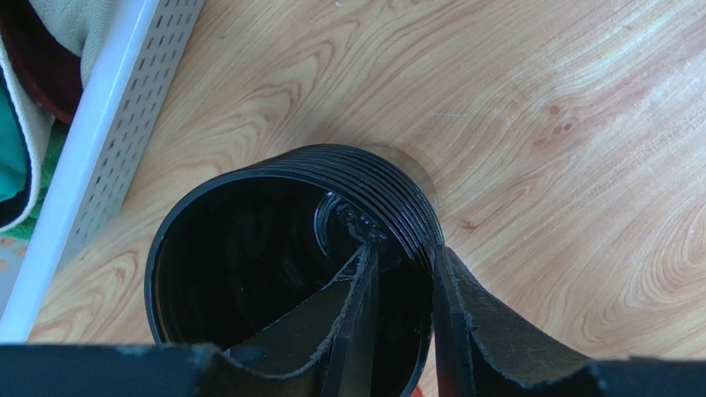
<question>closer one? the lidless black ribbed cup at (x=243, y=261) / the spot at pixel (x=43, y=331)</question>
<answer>Going with the lidless black ribbed cup at (x=243, y=261).</answer>
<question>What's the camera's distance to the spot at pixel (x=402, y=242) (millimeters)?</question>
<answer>That's 145 mm.</answer>
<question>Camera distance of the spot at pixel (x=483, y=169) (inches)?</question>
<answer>10.6 in or so.</answer>
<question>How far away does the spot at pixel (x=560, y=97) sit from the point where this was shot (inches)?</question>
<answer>I'd say 9.9 in.</answer>
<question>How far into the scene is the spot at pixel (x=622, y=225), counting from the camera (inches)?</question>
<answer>About 10.2 in.</answer>
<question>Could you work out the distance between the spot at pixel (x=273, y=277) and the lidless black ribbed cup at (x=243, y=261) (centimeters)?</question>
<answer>The distance is about 1.7 cm.</answer>
